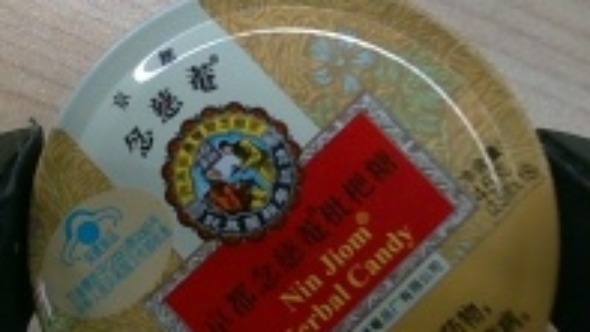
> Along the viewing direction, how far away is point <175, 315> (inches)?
3.0 in
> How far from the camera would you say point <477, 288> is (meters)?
0.077 m
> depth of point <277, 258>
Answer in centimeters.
7.6 cm
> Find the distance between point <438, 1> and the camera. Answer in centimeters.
12.1 cm
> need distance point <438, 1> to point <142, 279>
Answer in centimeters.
7.7 cm
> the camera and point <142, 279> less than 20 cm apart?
Yes
